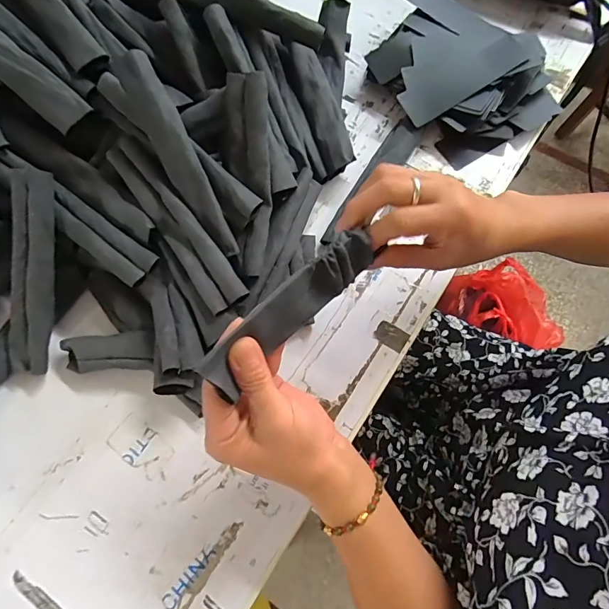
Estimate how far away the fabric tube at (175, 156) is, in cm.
36.6
